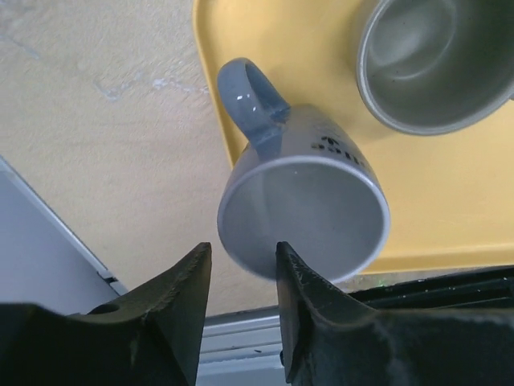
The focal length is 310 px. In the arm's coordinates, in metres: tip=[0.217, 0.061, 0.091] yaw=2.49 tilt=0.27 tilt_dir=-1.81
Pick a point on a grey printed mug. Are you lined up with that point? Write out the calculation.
Grey printed mug: pixel (336, 204)
Going straight down, the gripper lands at: (243, 248)
Offset right in the picture ≈ 0.040 m
Offset up in the picture ≈ 0.025 m
Picture right, in the arm's axes = (cos(yaw), sin(yaw)) = (cos(2.49), sin(2.49)) = (-0.795, 0.606)
Picture up, in the arm's axes = (-sin(yaw), cos(yaw)) = (-0.606, -0.795)
Move = offset right × picture right + offset up × picture up = 0.040 × (-0.795, 0.606) + 0.025 × (-0.606, -0.795) = (-0.047, 0.004) m
Goal = tip + move = (0.217, 0.061) + (-0.047, 0.004) = (0.170, 0.065) m
Length of the move = √((-0.047)² + 0.004²) = 0.047 m
Lined up (within 0.02 m)? 0.047 ≥ 0.02, so no
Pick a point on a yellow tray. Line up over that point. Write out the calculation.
Yellow tray: pixel (448, 184)
Going straight down, the gripper lands at: (243, 248)
Offset right in the picture ≈ 0.127 m
Offset up in the picture ≈ -0.006 m, ignoring height (the point only appears above the landing spot because of the viewpoint)
Picture right, in the arm's axes = (cos(yaw), sin(yaw)) = (cos(2.49), sin(2.49)) = (-0.795, 0.606)
Picture up, in the arm's axes = (-sin(yaw), cos(yaw)) = (-0.606, -0.795)
Move = offset right × picture right + offset up × picture up = 0.127 × (-0.795, 0.606) + (-0.006) × (-0.606, -0.795) = (-0.097, 0.082) m
Goal = tip + move = (0.217, 0.061) + (-0.097, 0.082) = (0.120, 0.143) m
Length of the move = √((-0.097)² + 0.082²) = 0.127 m
Lined up before the move (within 0.02 m)? 0.127 ≥ 0.02, so no
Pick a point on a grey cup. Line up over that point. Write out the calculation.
Grey cup: pixel (434, 67)
Going straight down, the gripper lands at: (243, 248)
Offset right in the picture ≈ 0.090 m
Offset up in the picture ≈ 0.070 m
Picture right, in the arm's axes = (cos(yaw), sin(yaw)) = (cos(2.49), sin(2.49)) = (-0.795, 0.606)
Picture up, in the arm's axes = (-sin(yaw), cos(yaw)) = (-0.606, -0.795)
Move = offset right × picture right + offset up × picture up = 0.090 × (-0.795, 0.606) + 0.070 × (-0.606, -0.795) = (-0.114, -0.001) m
Goal = tip + move = (0.217, 0.061) + (-0.114, -0.001) = (0.103, 0.060) m
Length of the move = √((-0.114)² + (-0.001)²) = 0.114 m
Lined up before the move (within 0.02 m)? 0.114 ≥ 0.02, so no
